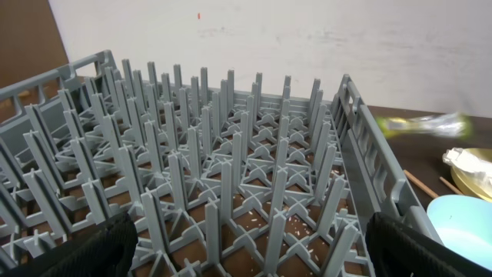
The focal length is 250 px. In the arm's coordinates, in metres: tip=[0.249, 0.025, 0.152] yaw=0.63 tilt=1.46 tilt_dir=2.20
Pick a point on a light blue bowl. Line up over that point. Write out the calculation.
Light blue bowl: pixel (458, 212)
Where the gripper would land: below the picture
Gap right in the picture: about 0.248 m
Gap up in the picture: about 0.131 m
Picture right, in the arm's axes = (cos(yaw), sin(yaw)) = (cos(0.63), sin(0.63)) = (0.808, 0.589)
Picture up, in the arm's axes = (-sin(yaw), cos(yaw)) = (-0.589, 0.808)
Move = gap right * picture right + gap up * picture up = 0.248 * (0.808, 0.589) + 0.131 * (-0.589, 0.808) = (0.123, 0.252) m
Target = tip + move = (0.249, 0.025) + (0.123, 0.252) = (0.372, 0.277) m
Distance to move = sqrt(0.123^2 + 0.252^2) = 0.280 m
Lined up already (within 0.02 m)? 0.280 >= 0.02, so no
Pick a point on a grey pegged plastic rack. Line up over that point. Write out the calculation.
Grey pegged plastic rack: pixel (254, 174)
Where the gripper would land: below the picture
Gap right in the picture: about 0.017 m
Gap up in the picture: about 0.198 m
Picture right, in the arm's axes = (cos(yaw), sin(yaw)) = (cos(0.63), sin(0.63)) = (0.808, 0.589)
Picture up, in the arm's axes = (-sin(yaw), cos(yaw)) = (-0.589, 0.808)
Move = gap right * picture right + gap up * picture up = 0.017 * (0.808, 0.589) + 0.198 * (-0.589, 0.808) = (-0.103, 0.170) m
Target = tip + move = (0.249, 0.025) + (-0.103, 0.170) = (0.146, 0.195) m
Distance to move = sqrt((-0.103)^2 + 0.170^2) = 0.199 m
Lined up already (within 0.02 m)? 0.199 >= 0.02, so no
